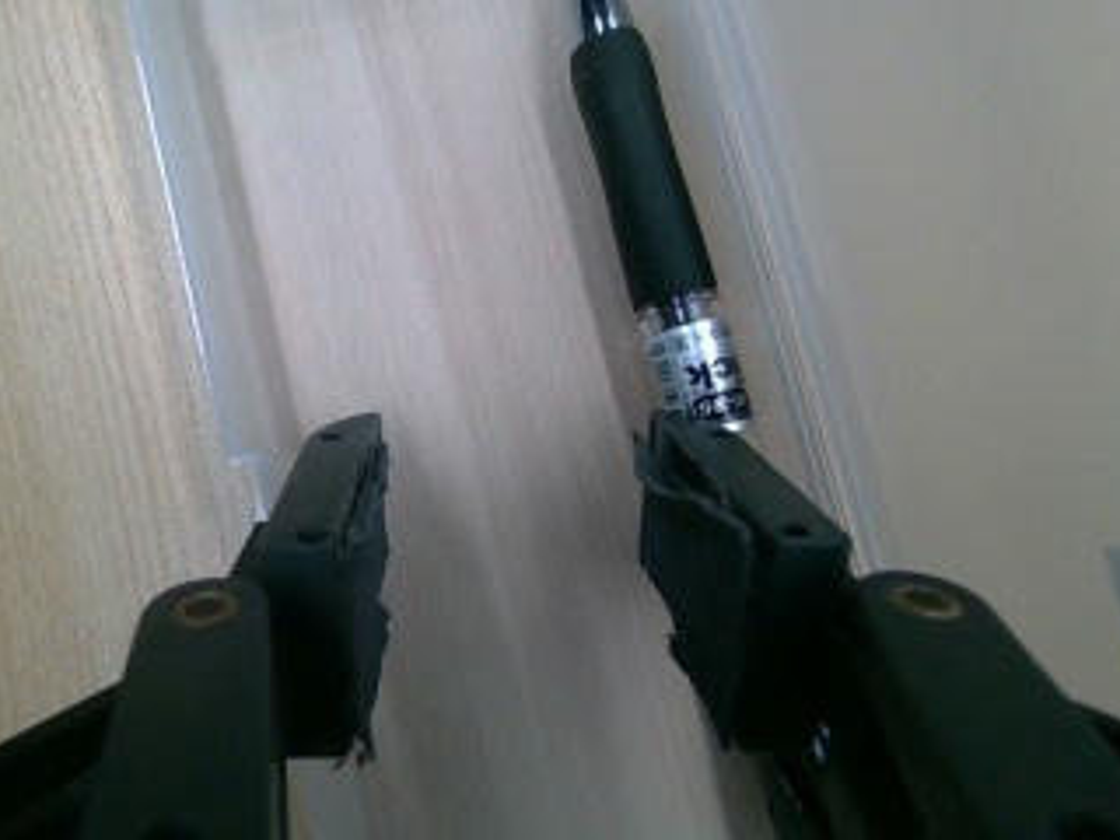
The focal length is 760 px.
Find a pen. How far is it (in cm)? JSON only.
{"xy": [656, 222], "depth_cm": 10.5}
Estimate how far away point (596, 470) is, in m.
0.112
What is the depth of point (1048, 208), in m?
0.115
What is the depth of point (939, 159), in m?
0.116
